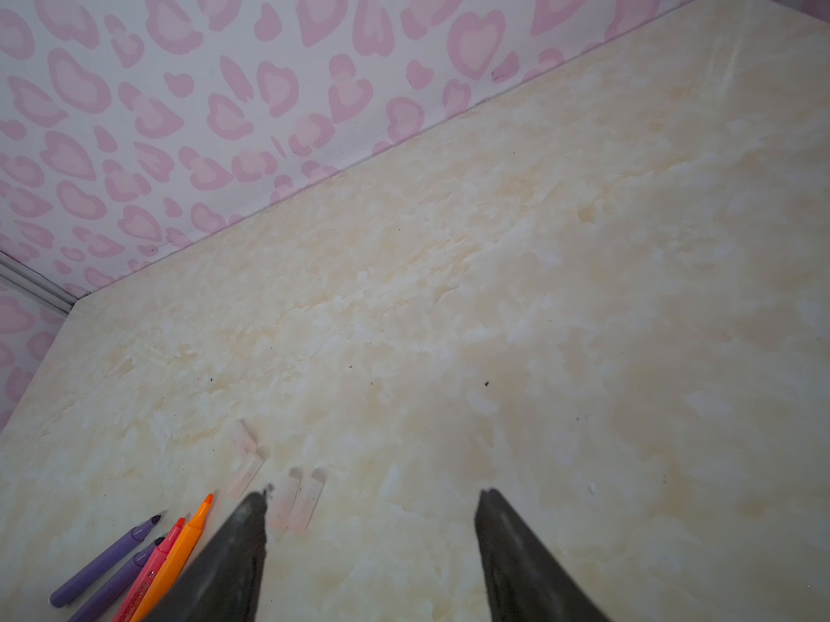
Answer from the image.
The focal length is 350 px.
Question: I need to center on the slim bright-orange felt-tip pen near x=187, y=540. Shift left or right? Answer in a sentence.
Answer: Aligning the TCP with the slim bright-orange felt-tip pen near x=187, y=540 requires a shift to the left.

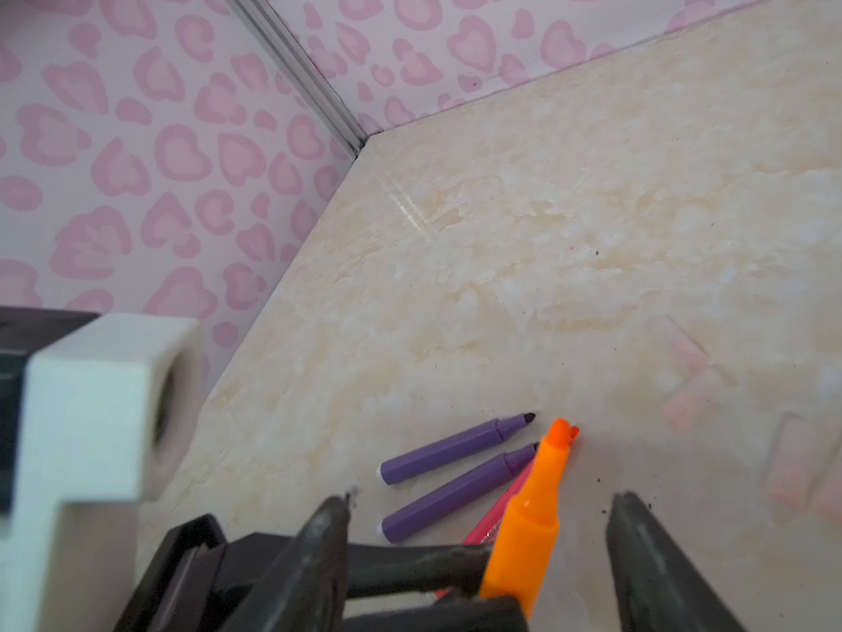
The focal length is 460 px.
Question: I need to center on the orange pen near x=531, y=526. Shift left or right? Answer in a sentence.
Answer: Aligning the TCP with the orange pen near x=531, y=526 requires a shift to the right.

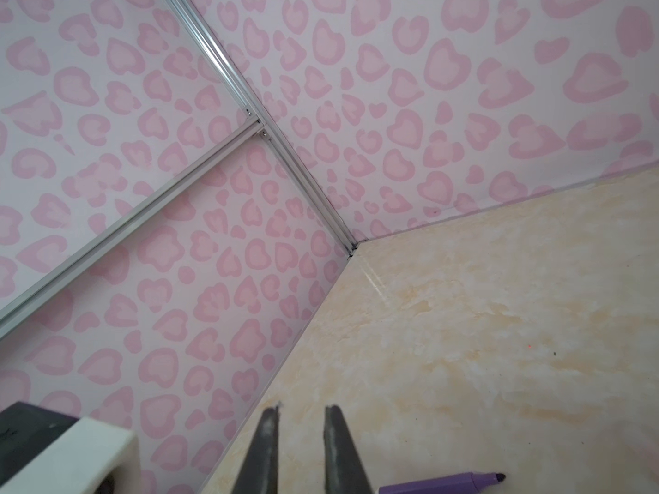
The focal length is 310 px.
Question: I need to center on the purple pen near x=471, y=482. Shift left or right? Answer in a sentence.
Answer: Aligning the TCP with the purple pen near x=471, y=482 requires a shift to the right.

